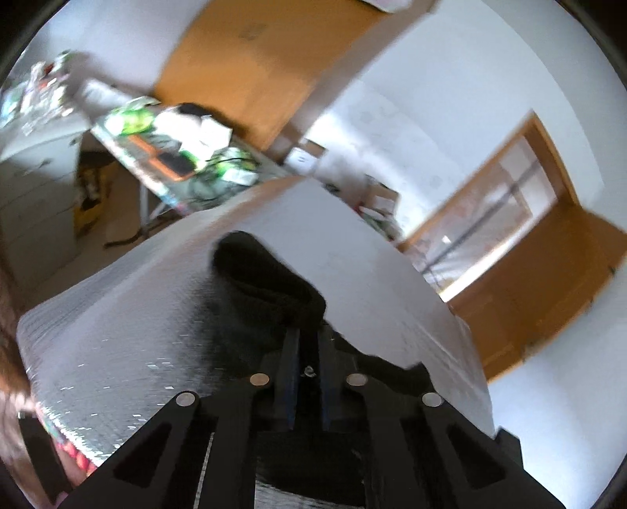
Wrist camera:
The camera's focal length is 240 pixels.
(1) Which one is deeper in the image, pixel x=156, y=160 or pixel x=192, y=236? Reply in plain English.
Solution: Pixel x=156, y=160, it's more distant.
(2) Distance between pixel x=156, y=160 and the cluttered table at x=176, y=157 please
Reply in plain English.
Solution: ~0.060 m
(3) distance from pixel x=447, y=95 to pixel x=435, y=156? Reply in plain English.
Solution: The distance is about 0.431 m.
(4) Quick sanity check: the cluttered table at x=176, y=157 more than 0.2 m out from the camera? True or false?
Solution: true
